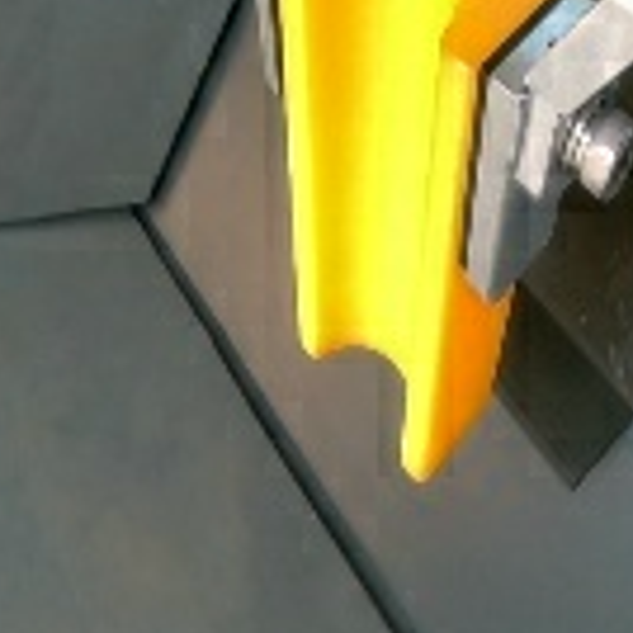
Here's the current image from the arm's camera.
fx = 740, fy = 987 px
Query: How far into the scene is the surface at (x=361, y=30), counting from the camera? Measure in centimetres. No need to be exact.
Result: About 14 centimetres from the camera.
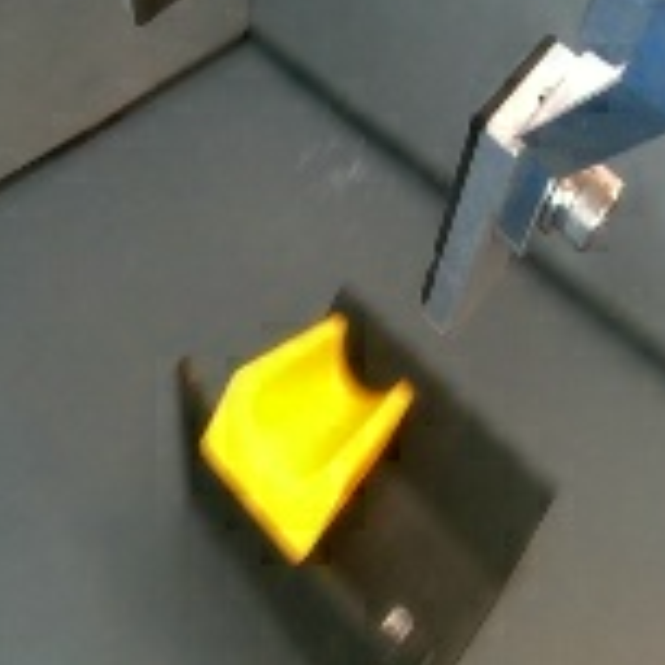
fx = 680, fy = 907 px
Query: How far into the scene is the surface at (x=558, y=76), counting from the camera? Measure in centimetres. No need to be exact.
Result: About 10 centimetres from the camera.
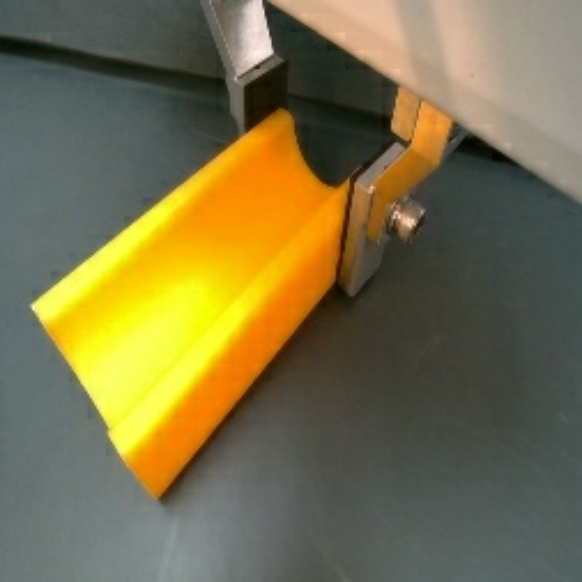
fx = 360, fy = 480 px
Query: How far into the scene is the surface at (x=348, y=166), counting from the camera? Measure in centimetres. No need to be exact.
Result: About 18 centimetres from the camera.
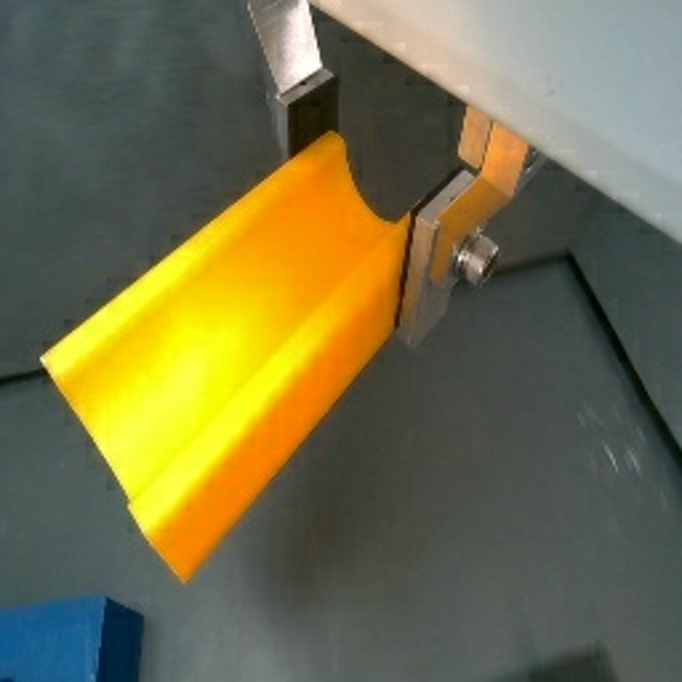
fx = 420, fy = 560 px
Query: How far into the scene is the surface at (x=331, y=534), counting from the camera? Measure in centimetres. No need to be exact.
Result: About 26 centimetres from the camera.
